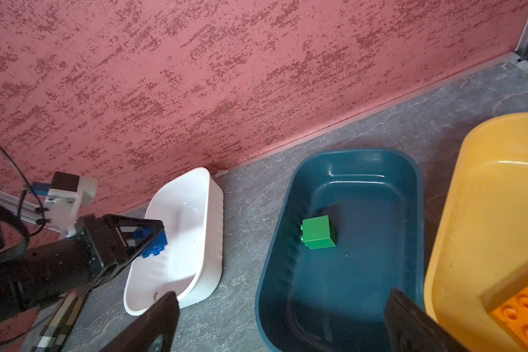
In this photo, the way the white bowl at (187, 204) must go, left or right, to reach the green square plastic brick at (317, 227) is right.
Compared with the green square plastic brick at (317, 227), the white bowl at (187, 204) is, in distance from the camera, farther.
